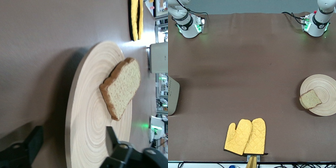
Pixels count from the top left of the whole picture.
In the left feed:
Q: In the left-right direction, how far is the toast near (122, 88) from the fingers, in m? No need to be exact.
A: right by 0.11 m
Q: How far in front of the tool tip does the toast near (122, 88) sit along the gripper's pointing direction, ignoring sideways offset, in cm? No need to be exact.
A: 17 cm
